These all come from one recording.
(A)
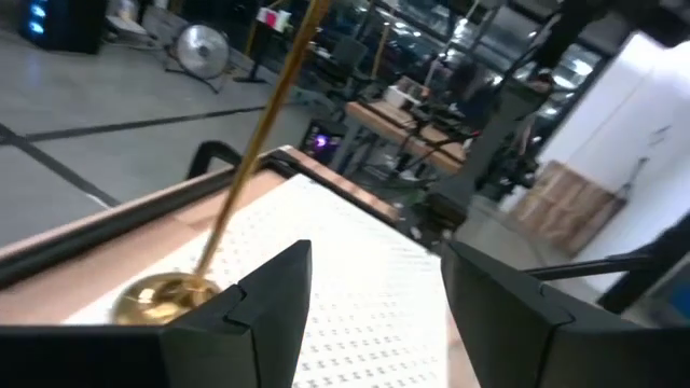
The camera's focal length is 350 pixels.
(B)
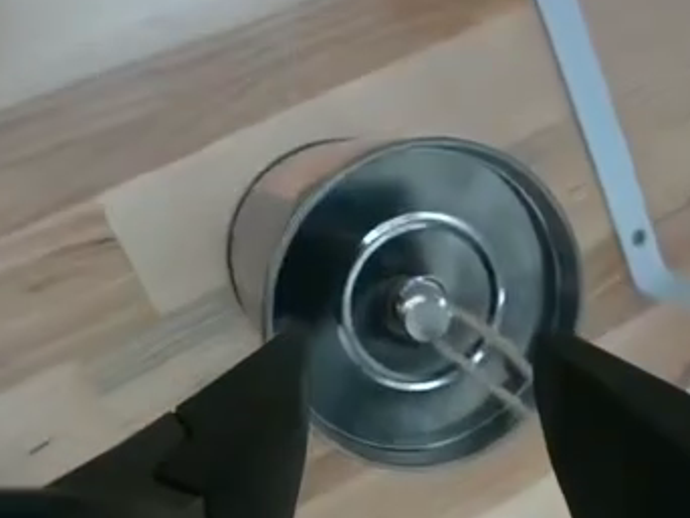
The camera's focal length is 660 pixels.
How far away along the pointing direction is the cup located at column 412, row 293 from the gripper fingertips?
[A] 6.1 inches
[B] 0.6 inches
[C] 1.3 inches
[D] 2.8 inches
C
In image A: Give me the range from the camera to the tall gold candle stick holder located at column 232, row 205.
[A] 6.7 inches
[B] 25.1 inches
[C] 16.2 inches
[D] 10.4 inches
A
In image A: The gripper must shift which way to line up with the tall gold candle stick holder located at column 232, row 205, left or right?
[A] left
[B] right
A
